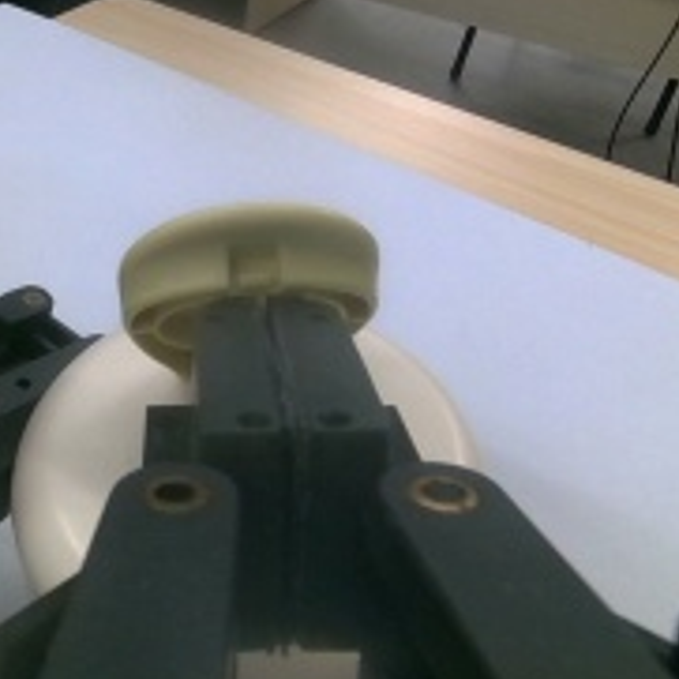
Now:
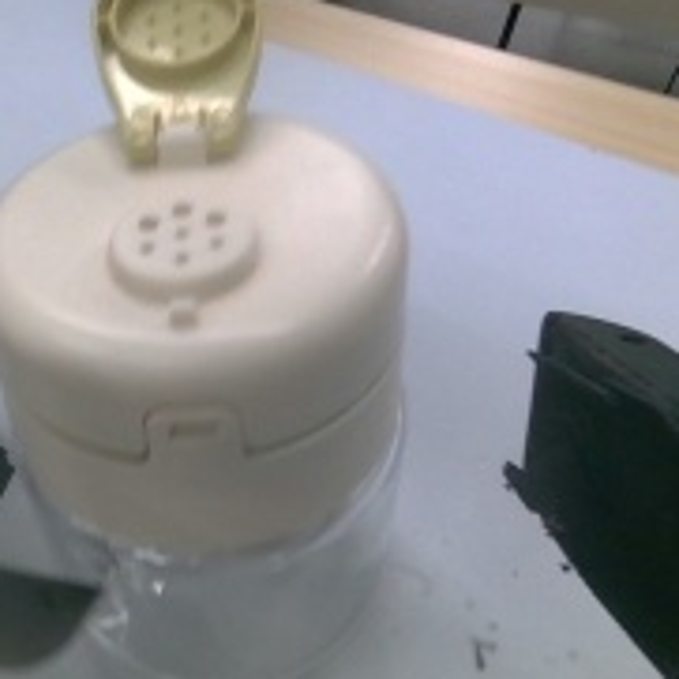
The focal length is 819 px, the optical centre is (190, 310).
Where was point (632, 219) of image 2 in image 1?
[627, 323]
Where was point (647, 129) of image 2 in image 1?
[631, 212]
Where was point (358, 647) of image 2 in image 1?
out of view
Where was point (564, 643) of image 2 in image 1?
out of view
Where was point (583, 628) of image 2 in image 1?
out of view
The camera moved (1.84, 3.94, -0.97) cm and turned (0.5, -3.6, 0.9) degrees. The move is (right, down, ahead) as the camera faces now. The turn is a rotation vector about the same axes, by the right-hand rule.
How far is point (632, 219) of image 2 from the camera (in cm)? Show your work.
Same point in image 1: (627, 323)
Lens distortion: small
Corrected for the turn = (627, 323) rotated by (-0.5, 3.6, -0.9) degrees = (696, 323)
Disparity in y = 323 - 219 = 104 px
Pixels from centre = 323 - 310 = 13 px
Depth = (focal length · move down - pixels from centre · move ahead) / disparity = (819 · 3.94 - 13 · (-0.97)) / 104 = (3226.86 - (-12.61)) / 104 = 3239.47 / 104 = 31.1 cm
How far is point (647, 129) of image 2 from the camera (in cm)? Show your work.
Same point in image 1: (631, 212)
Lens distortion: small
Corrected for the turn = (631, 212) rotated by (-0.5, 3.6, -0.9) degrees = (698, 208)
Disparity in y = 208 - 129 = 79 px
Pixels from centre = 208 - 310 = -102 px
Depth = (focal length · move down - pixels from centre · move ahead) / disparity = (819 · 3.94 - (-102) · (-0.97)) / 79 = (3226.86 - 98.94) / 79 = 3127.92 / 79 = 39.6 cm
